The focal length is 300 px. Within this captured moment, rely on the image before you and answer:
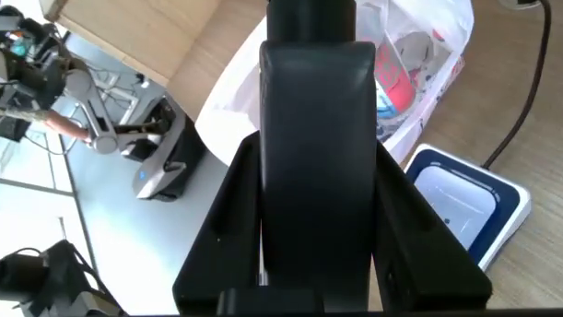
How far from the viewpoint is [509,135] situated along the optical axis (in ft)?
0.964

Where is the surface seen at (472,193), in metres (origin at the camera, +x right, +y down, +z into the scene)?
(0.162, 0.030, 0.252)

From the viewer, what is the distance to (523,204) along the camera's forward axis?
0.747 ft

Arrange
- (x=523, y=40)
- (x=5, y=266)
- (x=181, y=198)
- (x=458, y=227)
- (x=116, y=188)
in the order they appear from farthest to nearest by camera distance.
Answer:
(x=116, y=188)
(x=181, y=198)
(x=5, y=266)
(x=523, y=40)
(x=458, y=227)

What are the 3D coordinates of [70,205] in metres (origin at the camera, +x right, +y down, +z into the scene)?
(-1.641, 0.370, 2.326)

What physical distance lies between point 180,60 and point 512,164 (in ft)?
2.300

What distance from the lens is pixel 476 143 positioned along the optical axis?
322mm

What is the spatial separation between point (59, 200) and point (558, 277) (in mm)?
2807

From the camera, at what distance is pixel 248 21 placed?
24.66 inches

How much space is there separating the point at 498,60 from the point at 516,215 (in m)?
0.198

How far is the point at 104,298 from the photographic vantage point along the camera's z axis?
1.749 ft

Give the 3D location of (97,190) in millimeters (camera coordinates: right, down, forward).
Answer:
(-1386, 240, 2255)

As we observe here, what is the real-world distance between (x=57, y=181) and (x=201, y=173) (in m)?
1.770

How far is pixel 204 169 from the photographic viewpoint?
61.91 inches

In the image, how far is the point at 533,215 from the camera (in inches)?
10.81

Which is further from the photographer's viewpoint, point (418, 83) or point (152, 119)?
point (152, 119)

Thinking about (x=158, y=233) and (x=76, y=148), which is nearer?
(x=158, y=233)

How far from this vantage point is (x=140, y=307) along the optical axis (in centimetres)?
157.8

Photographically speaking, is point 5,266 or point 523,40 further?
point 5,266

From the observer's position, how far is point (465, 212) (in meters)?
0.254

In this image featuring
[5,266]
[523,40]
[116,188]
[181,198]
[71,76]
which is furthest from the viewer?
[116,188]

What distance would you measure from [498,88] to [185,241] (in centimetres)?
146.9

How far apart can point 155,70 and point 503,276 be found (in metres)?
0.753
